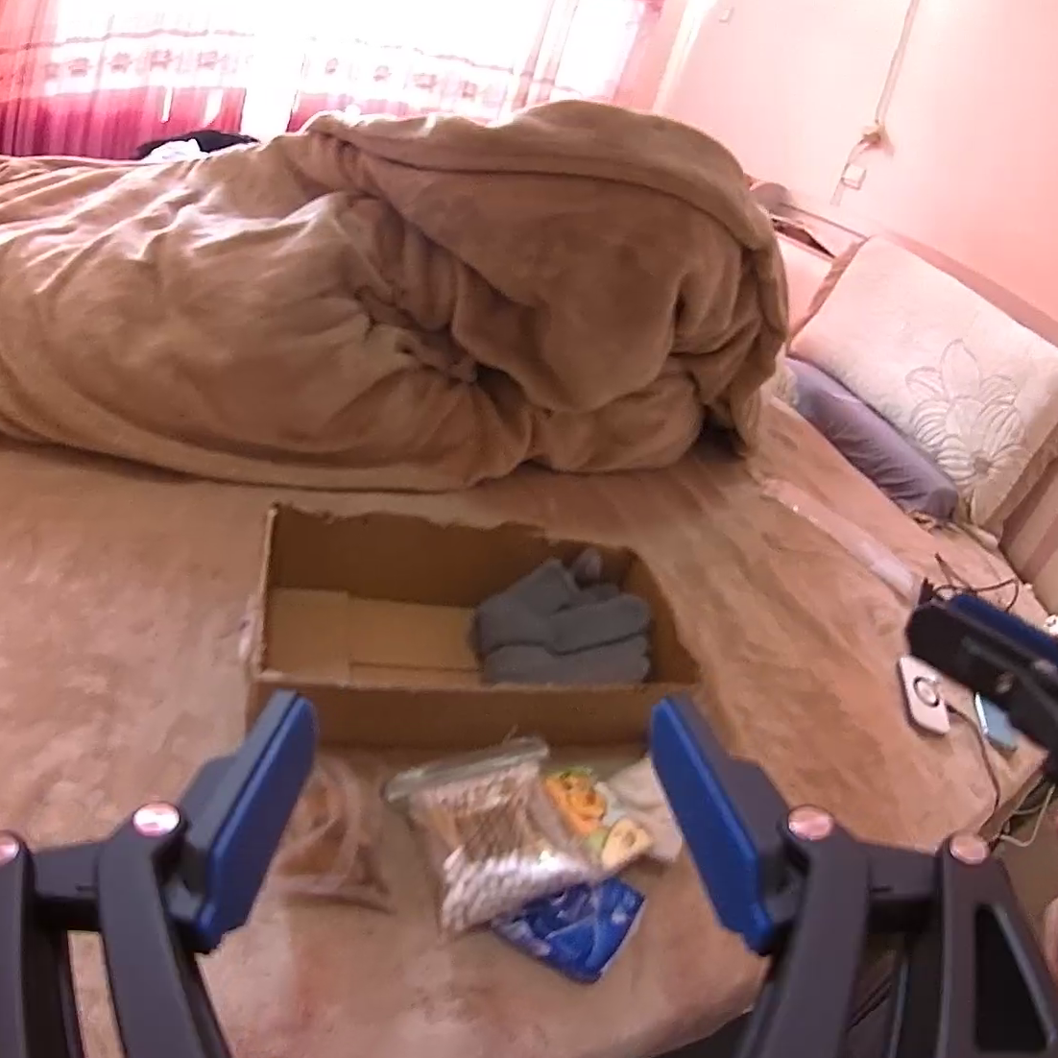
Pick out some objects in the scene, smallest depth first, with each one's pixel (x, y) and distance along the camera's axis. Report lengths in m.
- blue plastic packet: [578, 931]; 0.246 m
- clear plastic bag: [496, 842]; 0.251 m
- clear plastic bag: [328, 849]; 0.257 m
- yellow food packet: [612, 837]; 0.269 m
- open cardboard box: [366, 617]; 0.373 m
- white rectangular device: [925, 707]; 0.458 m
- purple pillow: [868, 441]; 0.983 m

